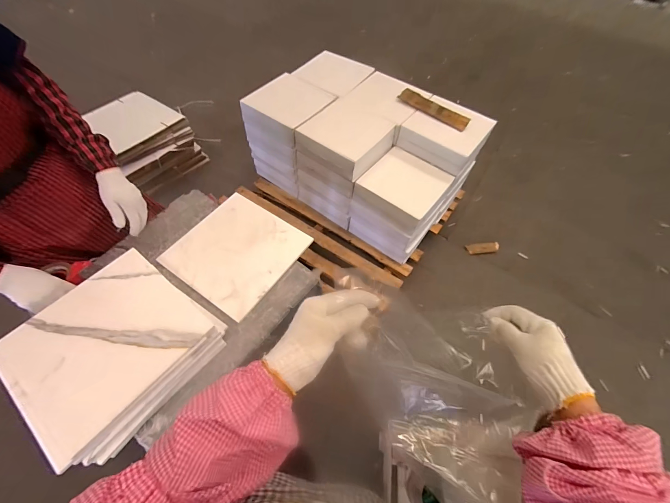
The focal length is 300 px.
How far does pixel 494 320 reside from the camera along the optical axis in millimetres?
427

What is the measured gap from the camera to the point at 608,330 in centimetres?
141.7

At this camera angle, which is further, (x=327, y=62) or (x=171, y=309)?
(x=327, y=62)

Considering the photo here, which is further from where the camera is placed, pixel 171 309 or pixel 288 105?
pixel 288 105

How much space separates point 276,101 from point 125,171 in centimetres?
84.3

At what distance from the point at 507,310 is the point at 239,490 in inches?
15.39

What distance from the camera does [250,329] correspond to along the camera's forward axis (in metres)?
0.738

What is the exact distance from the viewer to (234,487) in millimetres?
300

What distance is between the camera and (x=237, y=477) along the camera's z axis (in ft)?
1.000

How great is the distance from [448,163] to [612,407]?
1.348m

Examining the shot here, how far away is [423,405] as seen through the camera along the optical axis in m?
0.408

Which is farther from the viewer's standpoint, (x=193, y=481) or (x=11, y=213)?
(x=11, y=213)

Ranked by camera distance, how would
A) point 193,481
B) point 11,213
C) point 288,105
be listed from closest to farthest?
point 193,481
point 11,213
point 288,105

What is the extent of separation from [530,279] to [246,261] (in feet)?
4.987

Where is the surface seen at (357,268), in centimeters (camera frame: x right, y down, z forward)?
(10.8, 8.2, 143.5)

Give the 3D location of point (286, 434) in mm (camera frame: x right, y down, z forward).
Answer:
(-51, 192, 318)

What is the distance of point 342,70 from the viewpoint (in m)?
1.594

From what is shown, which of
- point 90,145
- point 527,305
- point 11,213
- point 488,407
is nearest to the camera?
point 488,407

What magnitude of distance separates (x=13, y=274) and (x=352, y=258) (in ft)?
3.663

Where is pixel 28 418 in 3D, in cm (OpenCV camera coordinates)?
(-56.5, 30.7, 56.0)

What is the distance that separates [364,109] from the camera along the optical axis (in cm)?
143.1

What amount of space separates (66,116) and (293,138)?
0.827m

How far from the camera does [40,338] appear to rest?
2.033 feet
